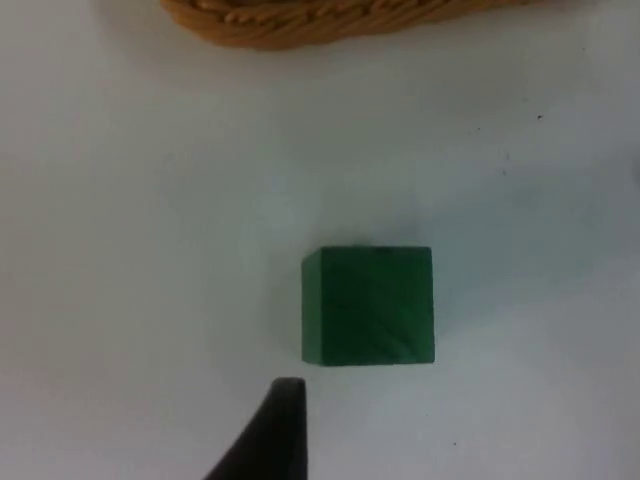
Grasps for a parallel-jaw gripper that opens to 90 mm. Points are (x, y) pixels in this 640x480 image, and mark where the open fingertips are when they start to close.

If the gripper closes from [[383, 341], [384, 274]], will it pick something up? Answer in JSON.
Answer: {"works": false, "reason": "too_narrow"}

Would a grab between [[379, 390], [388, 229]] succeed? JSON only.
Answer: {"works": true}

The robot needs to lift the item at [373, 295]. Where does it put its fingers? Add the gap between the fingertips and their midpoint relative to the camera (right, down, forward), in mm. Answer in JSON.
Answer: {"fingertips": [[264, 310], [450, 305]], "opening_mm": 88, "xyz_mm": [16, 26, 283]}

